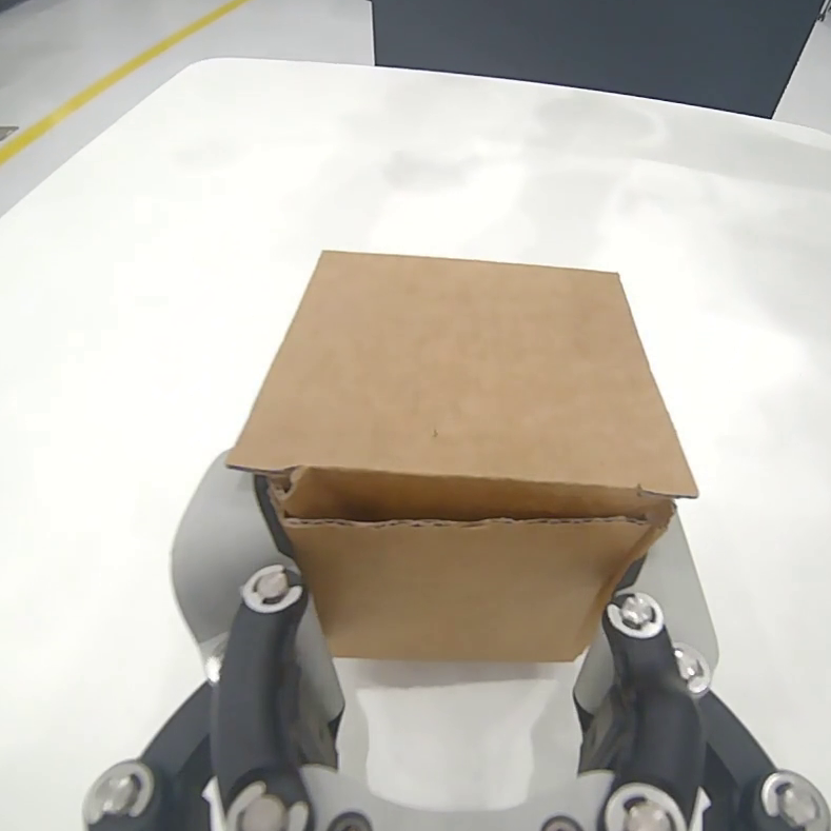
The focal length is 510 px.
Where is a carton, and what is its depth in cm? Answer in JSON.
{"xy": [461, 389], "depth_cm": 9.8}
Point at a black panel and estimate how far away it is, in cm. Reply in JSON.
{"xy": [577, 11], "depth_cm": 78.8}
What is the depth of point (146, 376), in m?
0.23
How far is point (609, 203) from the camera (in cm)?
32.7
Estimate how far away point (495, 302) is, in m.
0.12
